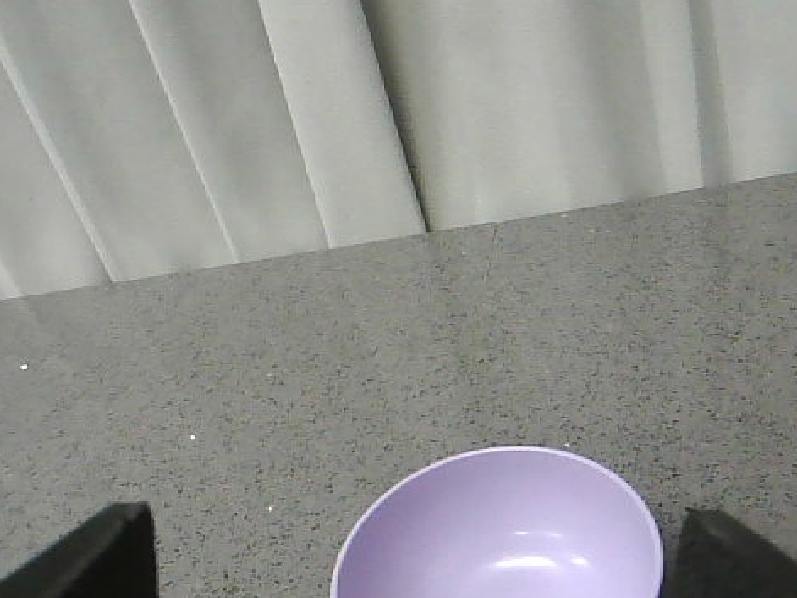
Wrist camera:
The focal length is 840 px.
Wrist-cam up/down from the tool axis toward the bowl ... Down
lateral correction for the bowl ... 4 cm to the right
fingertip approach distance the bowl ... 22 cm
